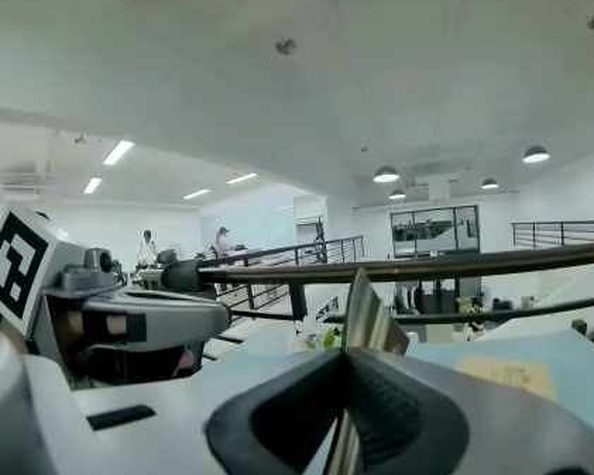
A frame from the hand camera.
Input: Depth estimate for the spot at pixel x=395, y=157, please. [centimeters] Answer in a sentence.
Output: The distance from the camera to the spot at pixel x=395, y=157 is 495.4cm.
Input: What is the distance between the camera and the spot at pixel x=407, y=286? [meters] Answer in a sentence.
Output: The camera sees the spot at pixel x=407, y=286 at a depth of 6.677m.
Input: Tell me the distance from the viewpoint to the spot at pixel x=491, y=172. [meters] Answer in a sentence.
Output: The spot at pixel x=491, y=172 sits 4.596m from the camera.
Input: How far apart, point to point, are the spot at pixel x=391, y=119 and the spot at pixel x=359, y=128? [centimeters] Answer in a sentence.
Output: The spot at pixel x=359, y=128 lies at a distance from the spot at pixel x=391, y=119 of about 67.8cm.
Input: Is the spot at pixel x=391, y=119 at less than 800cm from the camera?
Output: yes
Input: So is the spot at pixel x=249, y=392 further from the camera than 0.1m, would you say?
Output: no
